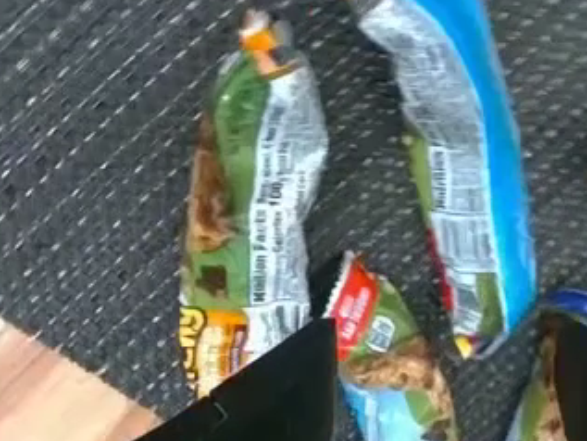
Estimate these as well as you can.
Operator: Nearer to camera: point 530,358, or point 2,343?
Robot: Point 2,343
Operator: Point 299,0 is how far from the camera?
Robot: 16.0 centimeters
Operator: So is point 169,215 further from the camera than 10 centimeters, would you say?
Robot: Yes
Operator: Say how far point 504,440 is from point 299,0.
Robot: 19.2 centimeters
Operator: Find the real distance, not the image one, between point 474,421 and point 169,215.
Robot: 14.6 centimeters
